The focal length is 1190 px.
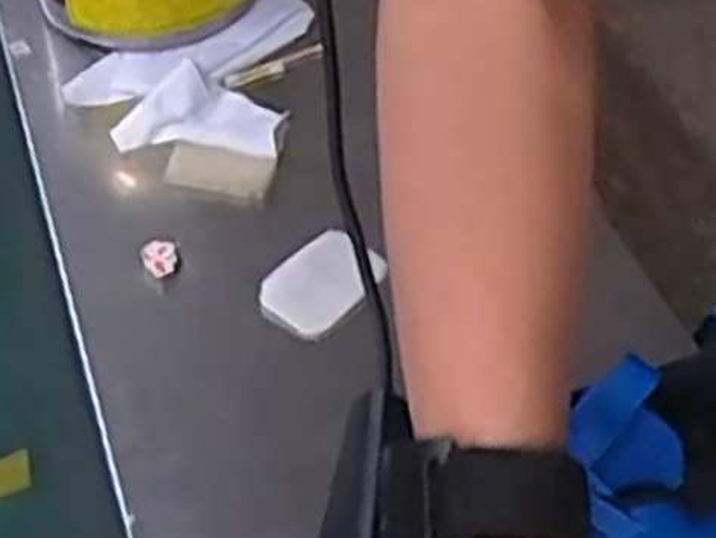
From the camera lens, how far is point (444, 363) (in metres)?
0.322

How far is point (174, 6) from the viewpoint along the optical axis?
64.3cm

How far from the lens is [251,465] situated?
0.500m

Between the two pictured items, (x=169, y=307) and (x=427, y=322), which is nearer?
(x=427, y=322)

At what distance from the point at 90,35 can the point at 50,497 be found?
281 millimetres

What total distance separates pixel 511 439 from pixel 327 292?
0.820 ft

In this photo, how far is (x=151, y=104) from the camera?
63.2cm

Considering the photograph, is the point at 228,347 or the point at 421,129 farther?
the point at 228,347

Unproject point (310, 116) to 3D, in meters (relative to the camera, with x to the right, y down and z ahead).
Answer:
(-0.025, -0.081, 0.630)

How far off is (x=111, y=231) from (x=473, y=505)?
0.329 meters

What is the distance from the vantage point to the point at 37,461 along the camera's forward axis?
52.5cm

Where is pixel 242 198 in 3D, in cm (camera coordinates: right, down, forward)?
(-5.9, -3.6, 60.5)

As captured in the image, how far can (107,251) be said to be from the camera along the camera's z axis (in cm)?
57.8

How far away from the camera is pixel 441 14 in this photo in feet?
1.067

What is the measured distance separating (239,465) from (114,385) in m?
0.073

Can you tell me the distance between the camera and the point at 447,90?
32.6 centimetres

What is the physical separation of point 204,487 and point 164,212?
163 mm

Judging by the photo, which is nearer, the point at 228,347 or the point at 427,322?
the point at 427,322

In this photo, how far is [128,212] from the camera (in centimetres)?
59.6

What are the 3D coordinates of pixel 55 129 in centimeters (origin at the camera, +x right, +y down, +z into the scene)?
(-16.3, -7.5, 63.0)

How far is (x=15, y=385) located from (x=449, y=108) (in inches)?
11.83
